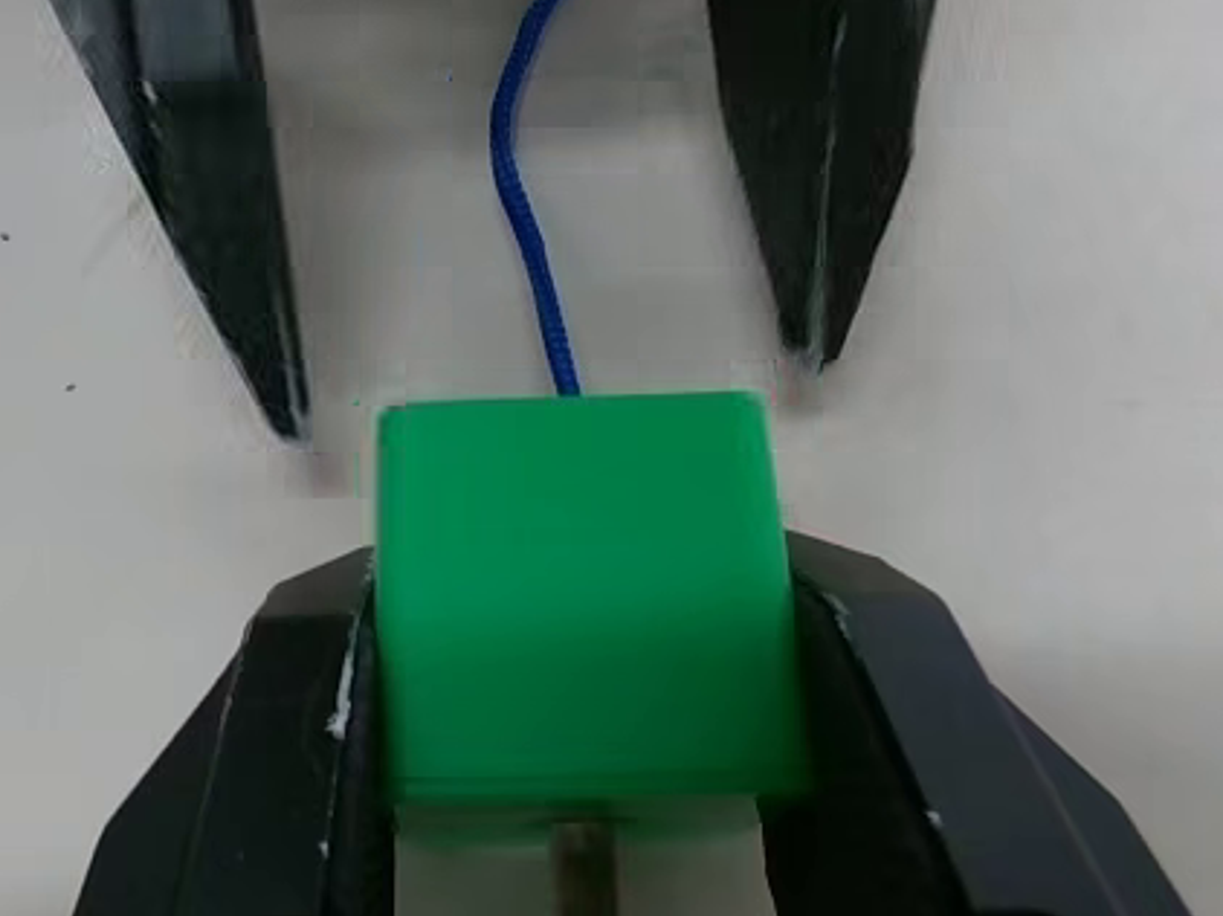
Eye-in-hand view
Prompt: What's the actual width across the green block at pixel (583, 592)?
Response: around 28mm

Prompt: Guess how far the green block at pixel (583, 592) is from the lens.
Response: around 76mm

